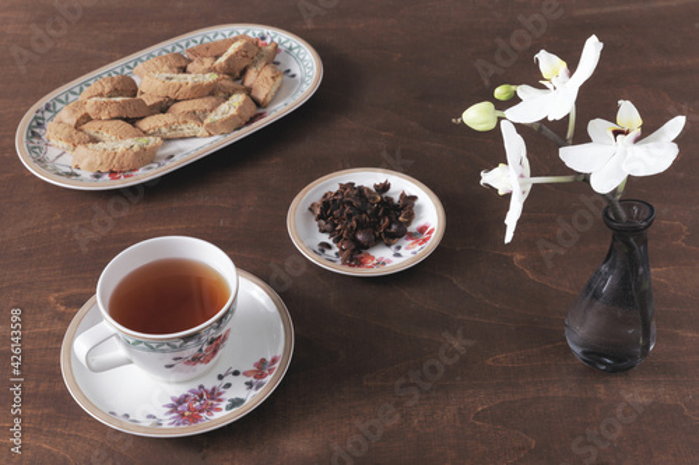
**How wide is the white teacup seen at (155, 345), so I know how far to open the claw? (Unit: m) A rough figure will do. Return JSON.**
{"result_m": 0.09}

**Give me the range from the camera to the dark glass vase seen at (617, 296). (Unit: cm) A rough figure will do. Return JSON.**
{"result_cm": 69}

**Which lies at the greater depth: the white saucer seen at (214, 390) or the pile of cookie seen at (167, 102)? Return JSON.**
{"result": "pile of cookie"}

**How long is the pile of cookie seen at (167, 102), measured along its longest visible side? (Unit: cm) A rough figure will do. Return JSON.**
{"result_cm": 20}

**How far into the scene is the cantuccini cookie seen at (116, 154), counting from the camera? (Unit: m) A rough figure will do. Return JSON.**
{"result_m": 0.86}

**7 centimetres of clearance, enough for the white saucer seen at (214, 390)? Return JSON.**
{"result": false}

